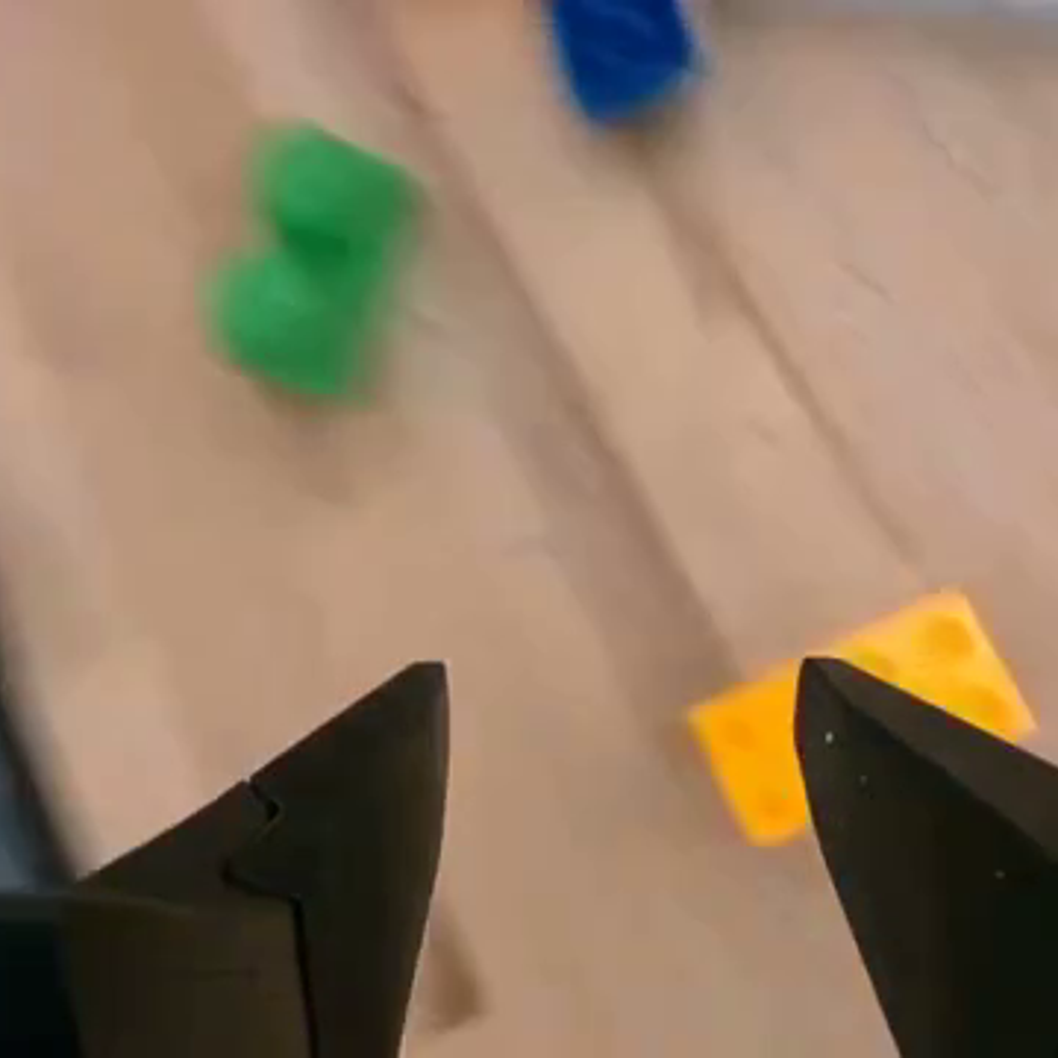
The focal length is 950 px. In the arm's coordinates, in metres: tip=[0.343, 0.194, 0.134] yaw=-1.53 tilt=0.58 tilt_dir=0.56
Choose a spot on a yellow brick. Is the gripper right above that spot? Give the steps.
Yellow brick: at (930, 653)
Spot straight below the gripper: (734, 679)
Gap right in the image ~ 0.042 m
Gap up in the image ~ 0.006 m
Image right, in the arm's axes = (cos(yaw), sin(yaw)) = (cos(-1.53), sin(-1.53)) = (0.041, -0.999)
Image up, in the arm's axes = (-sin(yaw), cos(yaw)) = (0.999, 0.041)
Move = gap right * image right + gap up * image up = 0.042 * (0.041, -0.999) + 0.006 * (0.999, 0.041) = (0.008, -0.042) m
New position = tip + move = (0.343, 0.194) + (0.008, -0.042) = (0.351, 0.152) m
Distance to move = sqrt(0.008**2 + (-0.042)**2) = 0.043 m
Lined up (within 0.02 m)? 0.043 >= 0.02, so no
